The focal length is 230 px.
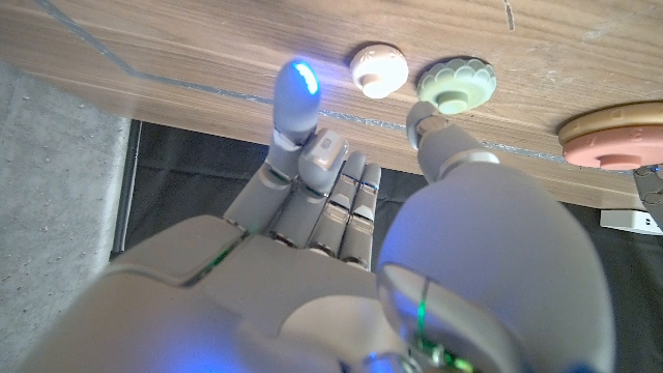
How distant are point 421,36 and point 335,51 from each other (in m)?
0.07

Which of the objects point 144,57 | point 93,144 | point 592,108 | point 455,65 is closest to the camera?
point 455,65

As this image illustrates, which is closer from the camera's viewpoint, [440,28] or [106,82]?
[440,28]

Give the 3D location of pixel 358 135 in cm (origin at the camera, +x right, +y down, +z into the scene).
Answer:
(4.0, -9.4, 39.3)

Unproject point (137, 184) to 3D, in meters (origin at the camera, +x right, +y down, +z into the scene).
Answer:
(-0.495, -0.022, 0.575)

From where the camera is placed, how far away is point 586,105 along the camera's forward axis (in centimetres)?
21.6

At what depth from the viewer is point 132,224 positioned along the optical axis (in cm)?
57.5

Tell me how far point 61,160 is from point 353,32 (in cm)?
59.5

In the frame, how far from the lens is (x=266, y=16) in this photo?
174mm

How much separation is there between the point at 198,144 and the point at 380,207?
0.49 metres

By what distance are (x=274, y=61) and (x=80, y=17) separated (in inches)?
6.86

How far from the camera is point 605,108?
0.21m

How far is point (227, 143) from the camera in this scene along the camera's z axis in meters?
0.58

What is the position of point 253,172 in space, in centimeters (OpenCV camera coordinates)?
(-21.0, -5.2, 58.9)

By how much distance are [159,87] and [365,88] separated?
31.3 cm

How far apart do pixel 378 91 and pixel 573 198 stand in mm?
688

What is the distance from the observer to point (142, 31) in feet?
0.71

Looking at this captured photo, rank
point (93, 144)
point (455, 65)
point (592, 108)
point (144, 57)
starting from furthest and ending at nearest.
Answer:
point (93, 144) → point (144, 57) → point (592, 108) → point (455, 65)

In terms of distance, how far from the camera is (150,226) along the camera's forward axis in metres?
0.58

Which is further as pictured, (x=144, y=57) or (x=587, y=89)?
(x=144, y=57)

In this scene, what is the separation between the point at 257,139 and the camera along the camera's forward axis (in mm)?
513

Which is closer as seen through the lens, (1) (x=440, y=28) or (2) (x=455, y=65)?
(1) (x=440, y=28)

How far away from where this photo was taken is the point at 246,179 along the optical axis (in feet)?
1.93
